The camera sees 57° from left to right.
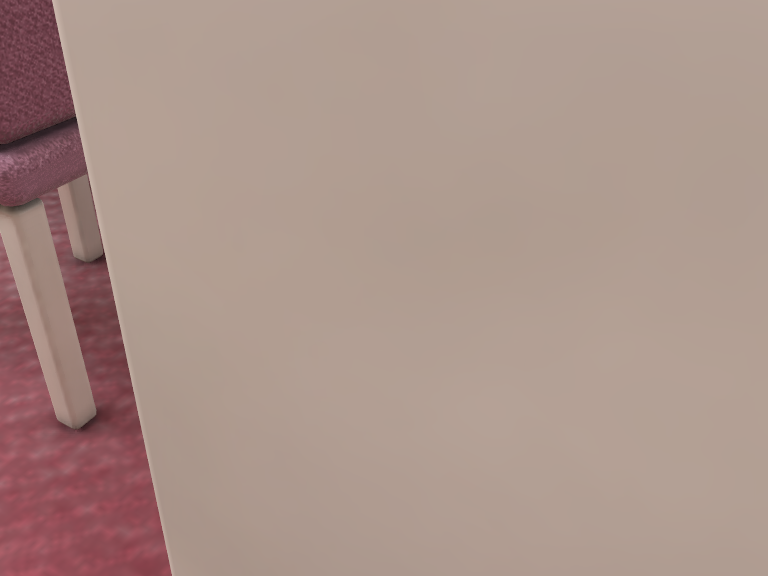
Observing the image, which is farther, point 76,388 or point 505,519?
point 76,388

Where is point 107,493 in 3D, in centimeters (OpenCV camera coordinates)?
(-42.2, 31.3, 108.4)

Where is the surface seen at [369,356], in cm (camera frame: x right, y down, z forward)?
(-0.5, 2.2, 22.6)

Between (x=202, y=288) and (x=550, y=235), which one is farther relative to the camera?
(x=202, y=288)

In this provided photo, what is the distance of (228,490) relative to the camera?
1.026 ft

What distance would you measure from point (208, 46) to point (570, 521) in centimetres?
17.5

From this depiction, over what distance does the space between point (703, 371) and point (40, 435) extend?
1.208m

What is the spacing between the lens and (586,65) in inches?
5.86

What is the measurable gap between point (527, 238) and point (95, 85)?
0.476ft

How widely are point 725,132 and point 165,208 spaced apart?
17.1cm

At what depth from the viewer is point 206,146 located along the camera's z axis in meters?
0.214

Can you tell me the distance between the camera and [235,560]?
0.343m

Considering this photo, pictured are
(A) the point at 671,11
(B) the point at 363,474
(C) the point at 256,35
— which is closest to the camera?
(A) the point at 671,11

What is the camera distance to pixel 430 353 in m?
0.212

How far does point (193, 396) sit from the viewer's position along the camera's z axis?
28.8cm

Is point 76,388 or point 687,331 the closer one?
point 687,331

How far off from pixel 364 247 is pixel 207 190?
0.187 ft

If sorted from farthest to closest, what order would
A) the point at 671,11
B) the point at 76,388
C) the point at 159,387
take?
the point at 76,388, the point at 159,387, the point at 671,11

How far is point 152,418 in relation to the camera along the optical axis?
1.029 ft

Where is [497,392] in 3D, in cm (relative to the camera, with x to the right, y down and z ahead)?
(3.3, 3.0, 20.7)

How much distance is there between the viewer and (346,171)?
0.193 m

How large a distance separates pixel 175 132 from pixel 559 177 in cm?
11.9

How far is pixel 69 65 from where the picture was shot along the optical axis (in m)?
0.227
